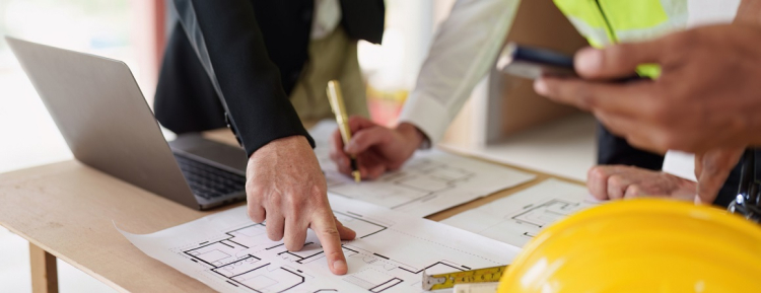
[request] closer to camera: the spot at (x=648, y=251) or the gold pen?
[reply] The spot at (x=648, y=251)
[request] So how far away from us is the spot at (x=291, y=57) in this picture?
[reply] Approx. 1.39 m
[request] Can you measure the spot at (x=424, y=112) to the gold pen at pixel (x=342, y=121)?
[reply] Approx. 0.14 m
